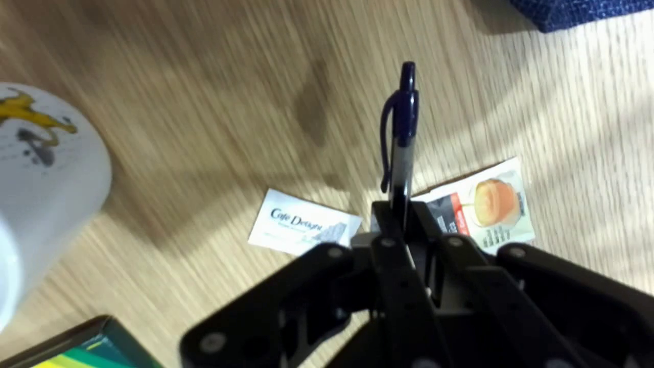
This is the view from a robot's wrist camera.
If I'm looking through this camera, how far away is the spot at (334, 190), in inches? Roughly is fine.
Around 8 in.
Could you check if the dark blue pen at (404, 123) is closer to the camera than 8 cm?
No.
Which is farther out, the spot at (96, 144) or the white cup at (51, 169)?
It would be the spot at (96, 144).
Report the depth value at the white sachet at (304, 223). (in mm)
I'd say 217 mm.
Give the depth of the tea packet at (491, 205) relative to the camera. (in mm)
I'd estimate 220 mm.
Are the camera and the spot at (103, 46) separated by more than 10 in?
No.
